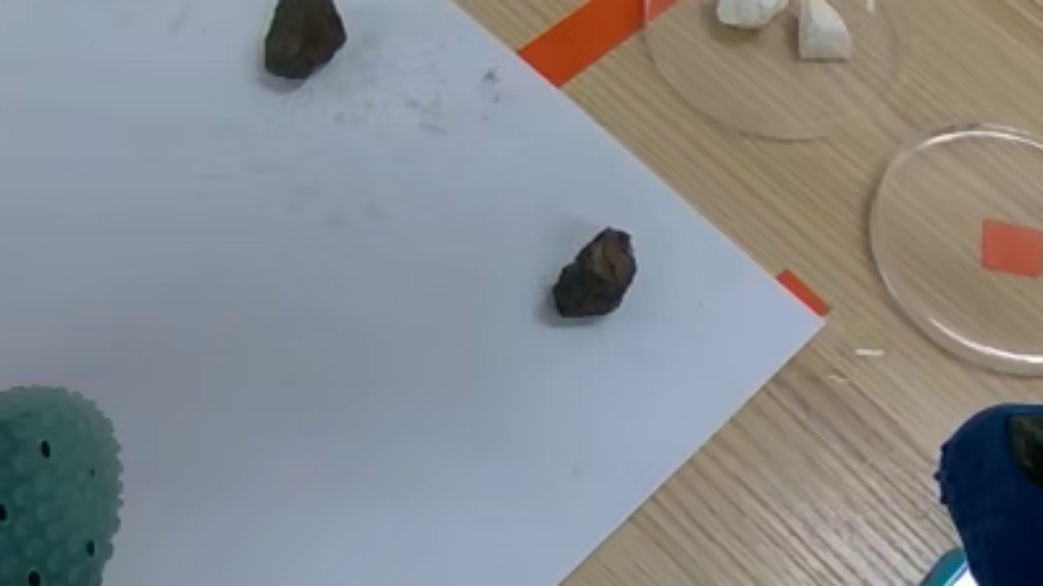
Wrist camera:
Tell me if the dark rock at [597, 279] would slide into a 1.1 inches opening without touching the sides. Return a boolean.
True

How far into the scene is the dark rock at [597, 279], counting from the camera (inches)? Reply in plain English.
Looking through the camera, the dark rock at [597, 279] is about 11.5 inches away.

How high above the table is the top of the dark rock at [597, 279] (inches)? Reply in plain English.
The top of the dark rock at [597, 279] is 0.8 inches above the table.

